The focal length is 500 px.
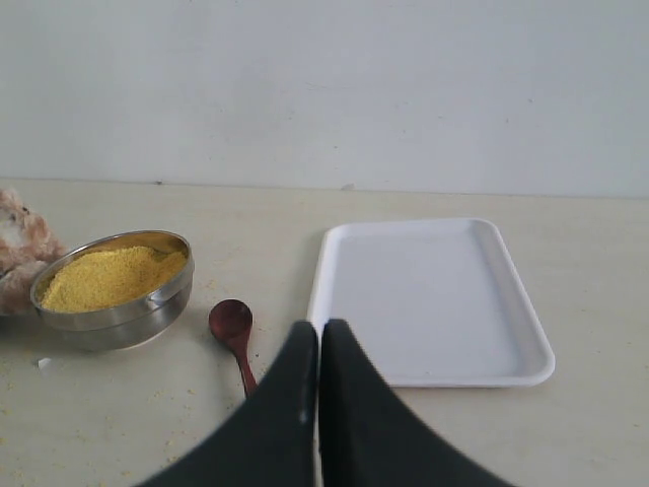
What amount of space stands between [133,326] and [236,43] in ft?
1.316

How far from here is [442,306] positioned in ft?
1.524

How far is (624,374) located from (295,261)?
324 mm

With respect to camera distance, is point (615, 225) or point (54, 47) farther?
point (54, 47)

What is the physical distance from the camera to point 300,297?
499 mm

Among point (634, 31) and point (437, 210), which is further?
point (437, 210)

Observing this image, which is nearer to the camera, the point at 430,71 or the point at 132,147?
the point at 430,71

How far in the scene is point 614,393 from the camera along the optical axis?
35.9 cm

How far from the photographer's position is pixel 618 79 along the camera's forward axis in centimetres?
55.5

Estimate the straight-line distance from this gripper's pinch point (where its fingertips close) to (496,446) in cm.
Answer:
26.5

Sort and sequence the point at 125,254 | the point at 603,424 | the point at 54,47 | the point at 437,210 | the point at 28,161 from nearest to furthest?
the point at 603,424, the point at 125,254, the point at 437,210, the point at 54,47, the point at 28,161

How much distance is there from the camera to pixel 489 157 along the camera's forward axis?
0.640 m

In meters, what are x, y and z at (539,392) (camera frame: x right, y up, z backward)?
(0.158, -0.124, -0.366)

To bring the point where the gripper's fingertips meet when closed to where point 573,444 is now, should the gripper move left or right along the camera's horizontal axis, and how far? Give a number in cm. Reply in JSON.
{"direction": "right", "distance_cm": 16.2}

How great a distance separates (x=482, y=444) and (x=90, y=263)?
38.8cm

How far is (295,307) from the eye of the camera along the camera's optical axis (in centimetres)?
48.6

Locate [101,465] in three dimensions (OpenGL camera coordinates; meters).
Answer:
(-0.152, -0.168, -0.348)

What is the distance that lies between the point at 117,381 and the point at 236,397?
108mm

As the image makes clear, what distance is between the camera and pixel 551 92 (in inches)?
22.88

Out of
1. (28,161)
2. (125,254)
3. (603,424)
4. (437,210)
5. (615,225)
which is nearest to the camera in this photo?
(603,424)

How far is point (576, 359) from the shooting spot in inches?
15.39

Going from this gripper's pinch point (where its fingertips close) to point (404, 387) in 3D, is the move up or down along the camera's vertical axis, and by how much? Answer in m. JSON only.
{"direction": "down", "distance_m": 0.094}

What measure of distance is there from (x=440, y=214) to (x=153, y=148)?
1.484 feet

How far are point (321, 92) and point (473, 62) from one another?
191 millimetres

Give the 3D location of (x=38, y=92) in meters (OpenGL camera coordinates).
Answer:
(-0.445, 0.202, -0.790)

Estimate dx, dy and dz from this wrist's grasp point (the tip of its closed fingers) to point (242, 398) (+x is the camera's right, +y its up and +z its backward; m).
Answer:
(-0.061, -0.105, -0.269)

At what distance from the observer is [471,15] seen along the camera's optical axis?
566 millimetres
